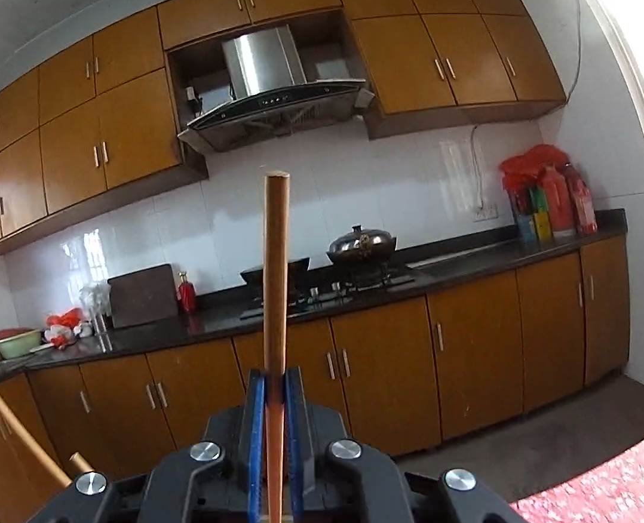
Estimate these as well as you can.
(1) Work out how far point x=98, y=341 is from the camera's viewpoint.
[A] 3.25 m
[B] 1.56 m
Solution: [B] 1.56 m
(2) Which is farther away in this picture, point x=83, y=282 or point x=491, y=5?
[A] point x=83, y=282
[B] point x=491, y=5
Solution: [A] point x=83, y=282
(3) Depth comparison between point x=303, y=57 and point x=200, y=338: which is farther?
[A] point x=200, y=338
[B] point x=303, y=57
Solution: [B] point x=303, y=57
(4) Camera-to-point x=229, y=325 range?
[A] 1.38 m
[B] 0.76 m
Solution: [A] 1.38 m
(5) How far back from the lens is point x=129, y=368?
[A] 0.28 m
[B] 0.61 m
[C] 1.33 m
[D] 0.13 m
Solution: [C] 1.33 m
